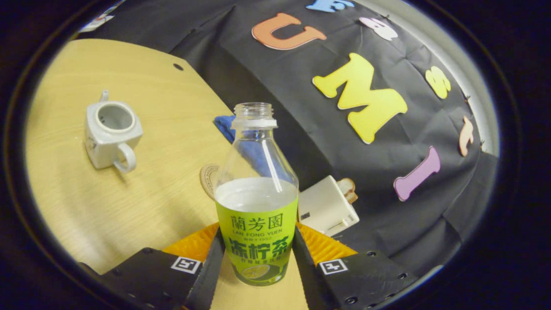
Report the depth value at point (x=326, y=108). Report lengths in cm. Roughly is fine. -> 58
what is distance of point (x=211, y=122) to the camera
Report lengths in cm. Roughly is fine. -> 44
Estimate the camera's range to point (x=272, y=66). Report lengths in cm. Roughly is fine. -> 60
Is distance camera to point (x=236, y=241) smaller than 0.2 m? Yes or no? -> Yes
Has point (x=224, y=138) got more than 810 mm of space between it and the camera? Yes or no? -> No
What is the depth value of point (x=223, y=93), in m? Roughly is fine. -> 0.66
